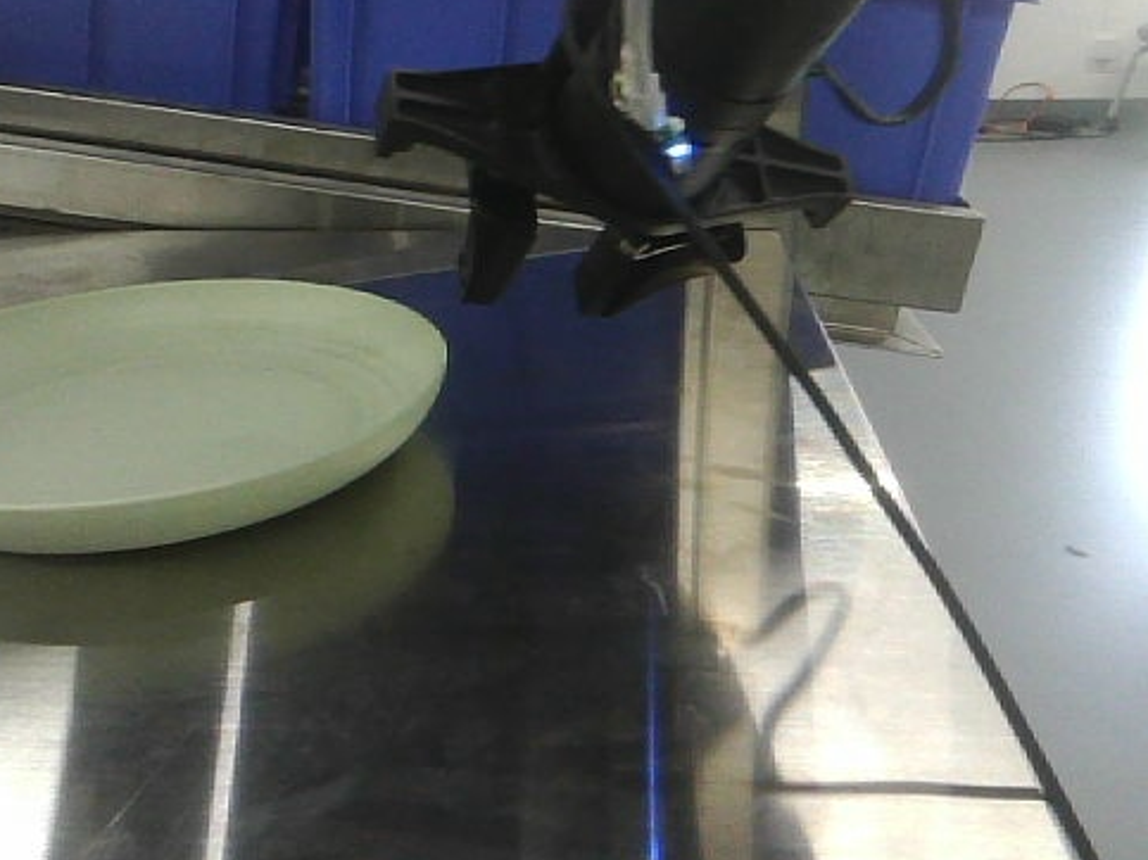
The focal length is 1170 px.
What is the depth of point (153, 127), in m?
0.78
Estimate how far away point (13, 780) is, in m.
0.28
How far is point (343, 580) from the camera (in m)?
0.39
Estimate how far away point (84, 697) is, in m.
0.36
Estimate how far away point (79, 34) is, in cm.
84.6
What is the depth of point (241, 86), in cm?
86.9
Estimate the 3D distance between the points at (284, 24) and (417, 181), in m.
0.19
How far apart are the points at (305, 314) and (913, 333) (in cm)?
49.3
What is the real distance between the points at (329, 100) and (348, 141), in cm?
4.3
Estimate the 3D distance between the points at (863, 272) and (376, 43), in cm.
36.2
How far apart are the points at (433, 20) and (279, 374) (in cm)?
37.6
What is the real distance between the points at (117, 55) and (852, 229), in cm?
54.1
